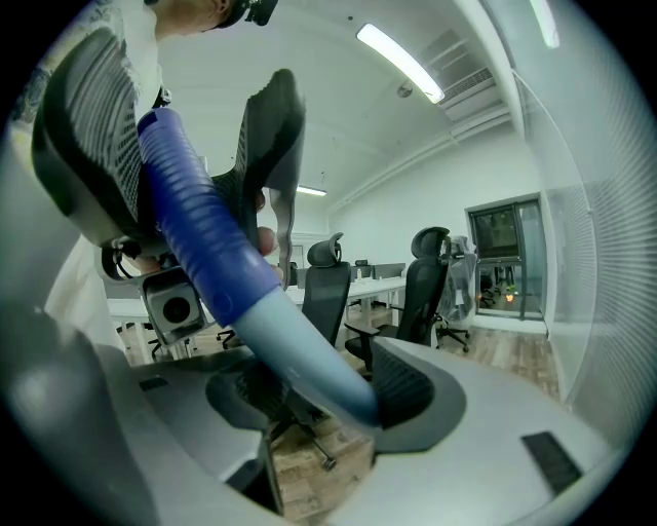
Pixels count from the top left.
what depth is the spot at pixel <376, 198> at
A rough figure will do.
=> 379 centimeters
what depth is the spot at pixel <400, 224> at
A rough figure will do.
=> 324 centimeters
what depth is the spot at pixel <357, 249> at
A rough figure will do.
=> 447 centimeters
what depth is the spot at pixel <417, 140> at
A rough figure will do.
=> 262 centimeters
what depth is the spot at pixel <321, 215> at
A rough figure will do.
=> 549 centimeters
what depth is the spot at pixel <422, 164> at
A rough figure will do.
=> 262 centimeters
